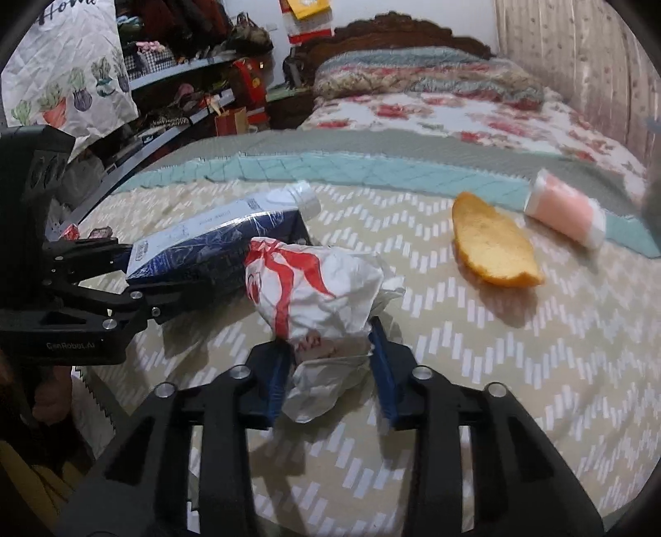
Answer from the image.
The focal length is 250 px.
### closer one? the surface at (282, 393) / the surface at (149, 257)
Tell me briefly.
The surface at (282, 393), it seems.

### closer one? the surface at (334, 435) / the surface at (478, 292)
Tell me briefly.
The surface at (334, 435), it seems.

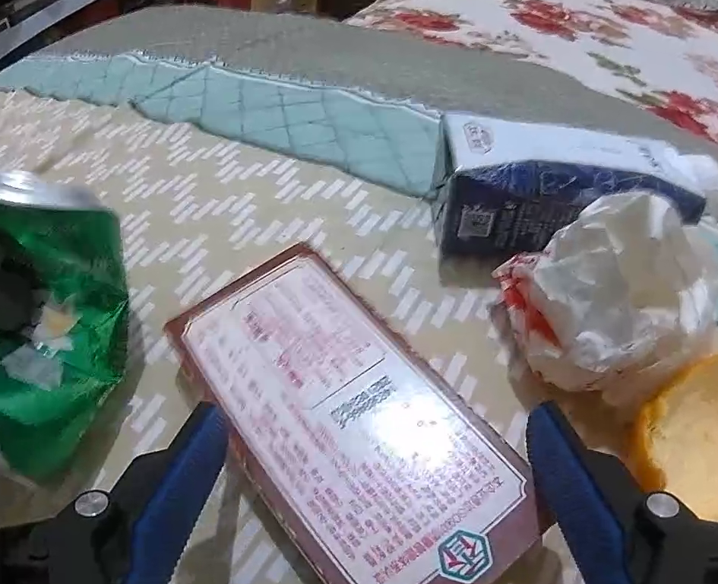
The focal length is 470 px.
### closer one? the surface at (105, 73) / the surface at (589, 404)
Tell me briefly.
The surface at (589, 404), it seems.

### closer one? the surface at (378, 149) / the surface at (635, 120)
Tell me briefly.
The surface at (378, 149), it seems.

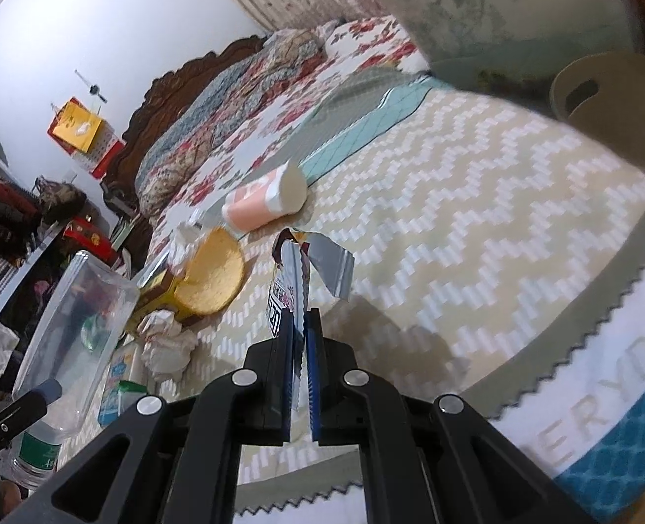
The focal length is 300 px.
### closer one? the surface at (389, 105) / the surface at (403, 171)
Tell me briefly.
The surface at (403, 171), it seems.

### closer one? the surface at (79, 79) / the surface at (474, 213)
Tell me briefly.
The surface at (474, 213), it seems.

